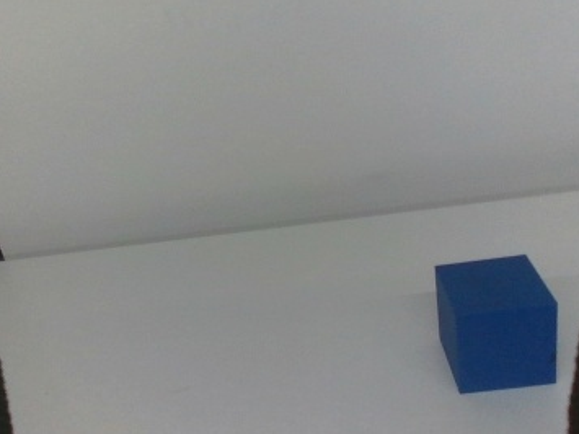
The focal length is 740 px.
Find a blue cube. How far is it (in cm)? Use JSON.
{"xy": [496, 325], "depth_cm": 37.1}
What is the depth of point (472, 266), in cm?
40.6
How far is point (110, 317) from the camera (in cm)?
51.1
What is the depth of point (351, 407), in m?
0.40
